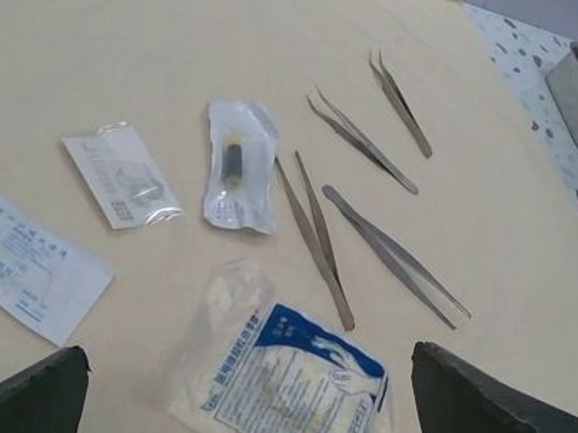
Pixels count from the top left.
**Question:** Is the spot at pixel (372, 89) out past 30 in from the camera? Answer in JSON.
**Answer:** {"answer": false}

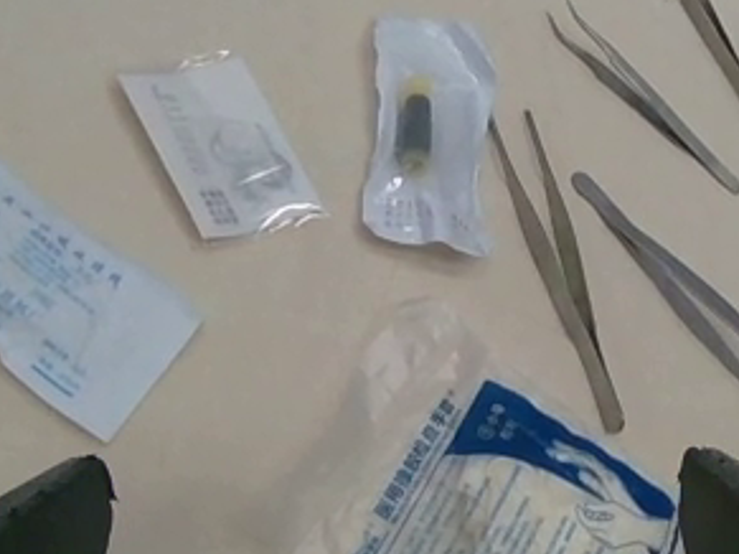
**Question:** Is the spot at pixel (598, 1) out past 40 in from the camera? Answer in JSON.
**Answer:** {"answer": false}

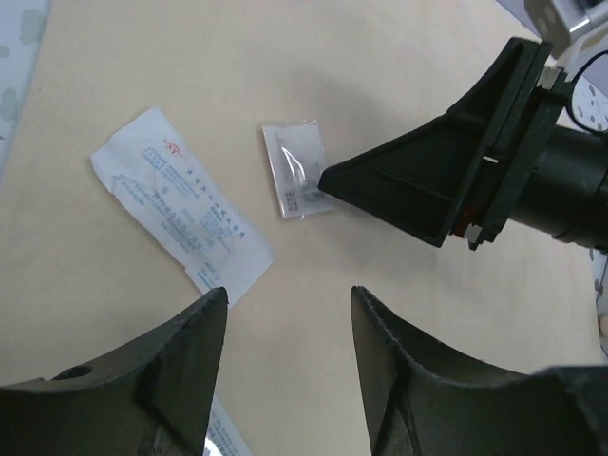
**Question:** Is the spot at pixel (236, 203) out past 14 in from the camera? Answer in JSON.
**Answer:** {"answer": false}

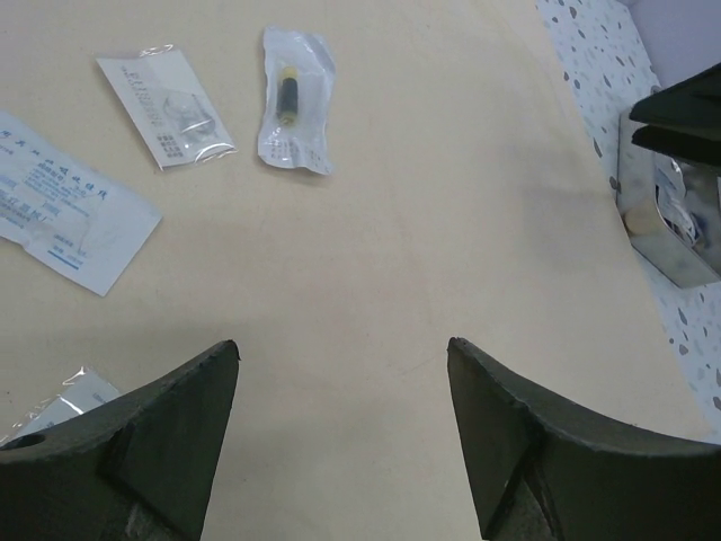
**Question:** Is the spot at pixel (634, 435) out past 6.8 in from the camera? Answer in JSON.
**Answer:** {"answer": false}

